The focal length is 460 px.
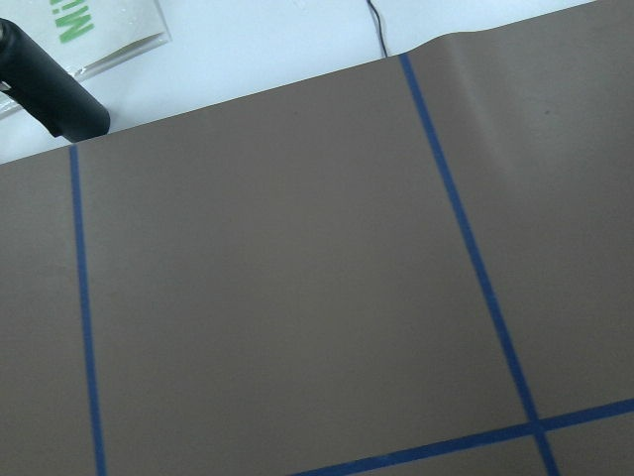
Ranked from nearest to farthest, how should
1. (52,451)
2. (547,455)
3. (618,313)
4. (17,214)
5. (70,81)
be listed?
1. (547,455)
2. (618,313)
3. (52,451)
4. (17,214)
5. (70,81)

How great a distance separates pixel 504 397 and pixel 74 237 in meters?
0.47

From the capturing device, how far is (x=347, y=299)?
449mm

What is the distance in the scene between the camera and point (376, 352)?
43.2 centimetres

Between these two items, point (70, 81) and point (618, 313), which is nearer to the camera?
point (618, 313)

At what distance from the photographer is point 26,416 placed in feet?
1.51

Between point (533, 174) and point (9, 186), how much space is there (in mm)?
584

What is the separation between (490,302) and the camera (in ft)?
1.41

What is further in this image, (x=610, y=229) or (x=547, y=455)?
(x=610, y=229)

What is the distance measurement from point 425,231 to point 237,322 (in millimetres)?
208

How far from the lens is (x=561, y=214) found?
44.5cm

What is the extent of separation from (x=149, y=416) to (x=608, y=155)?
1.699 ft

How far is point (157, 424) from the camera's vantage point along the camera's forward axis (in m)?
0.44

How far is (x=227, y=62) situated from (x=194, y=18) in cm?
10.3

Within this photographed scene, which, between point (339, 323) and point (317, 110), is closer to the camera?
point (339, 323)

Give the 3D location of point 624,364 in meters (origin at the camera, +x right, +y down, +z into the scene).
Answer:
(0.268, 0.108, 0.400)

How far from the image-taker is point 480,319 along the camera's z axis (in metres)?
0.43

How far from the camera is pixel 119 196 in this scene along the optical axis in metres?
0.52

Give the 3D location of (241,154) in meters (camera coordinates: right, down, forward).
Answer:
(-0.085, -0.096, 0.511)

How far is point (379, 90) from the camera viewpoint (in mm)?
509

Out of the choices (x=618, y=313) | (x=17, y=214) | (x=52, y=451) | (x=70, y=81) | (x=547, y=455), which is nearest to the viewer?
(x=547, y=455)

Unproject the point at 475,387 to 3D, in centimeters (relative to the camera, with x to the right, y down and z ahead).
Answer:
(14.2, 13.1, 41.2)

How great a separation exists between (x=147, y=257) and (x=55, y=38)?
1.545 feet
